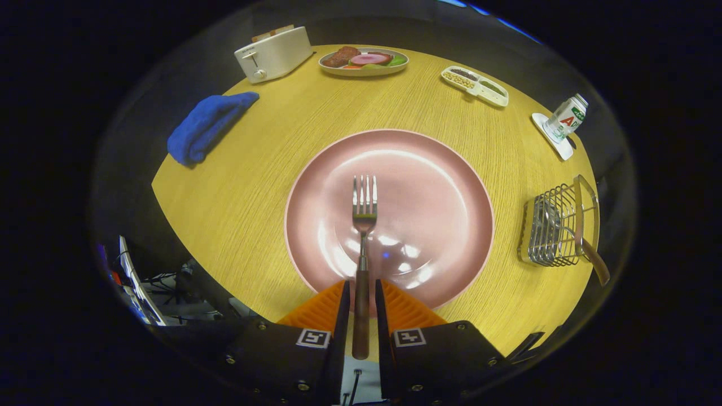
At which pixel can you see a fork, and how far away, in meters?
(364, 225), 0.177 meters

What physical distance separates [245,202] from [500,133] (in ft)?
1.36

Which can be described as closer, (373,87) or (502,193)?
(502,193)

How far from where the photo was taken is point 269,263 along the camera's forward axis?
17.6 centimetres

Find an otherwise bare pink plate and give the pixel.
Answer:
(450, 185)

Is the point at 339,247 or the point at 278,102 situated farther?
the point at 278,102

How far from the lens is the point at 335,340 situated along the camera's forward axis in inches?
2.64

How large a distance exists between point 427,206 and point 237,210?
22.7 centimetres

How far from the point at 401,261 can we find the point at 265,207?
0.542ft

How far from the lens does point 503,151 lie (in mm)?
219

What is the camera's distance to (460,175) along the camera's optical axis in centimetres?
18.1

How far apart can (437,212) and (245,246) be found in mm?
222

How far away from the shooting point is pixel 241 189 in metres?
0.20

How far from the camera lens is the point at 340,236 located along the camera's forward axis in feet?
0.58

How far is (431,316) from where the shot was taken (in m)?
0.09

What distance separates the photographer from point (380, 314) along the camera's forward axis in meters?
0.10

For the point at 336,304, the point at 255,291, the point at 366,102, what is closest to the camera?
the point at 336,304

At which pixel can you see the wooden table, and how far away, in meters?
[247,185], 0.204 meters

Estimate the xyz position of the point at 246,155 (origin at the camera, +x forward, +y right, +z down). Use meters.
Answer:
(0.220, -0.174, -0.092)

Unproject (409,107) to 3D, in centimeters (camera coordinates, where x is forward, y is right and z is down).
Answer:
(24.5, 7.1, -18.6)
